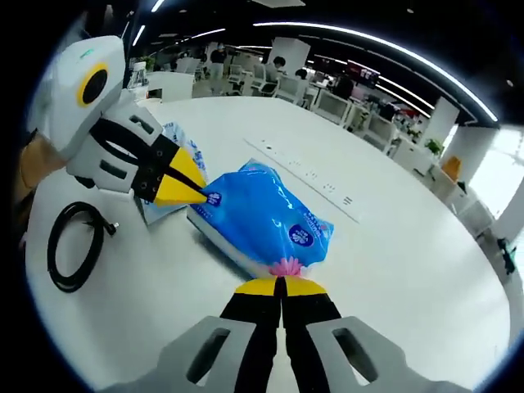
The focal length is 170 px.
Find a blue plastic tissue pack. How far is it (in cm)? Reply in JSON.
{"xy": [262, 214], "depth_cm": 13.8}
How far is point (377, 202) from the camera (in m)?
0.333
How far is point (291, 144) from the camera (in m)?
0.426
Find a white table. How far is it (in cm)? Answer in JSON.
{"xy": [393, 270], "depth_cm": 20.4}
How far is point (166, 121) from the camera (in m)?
0.381
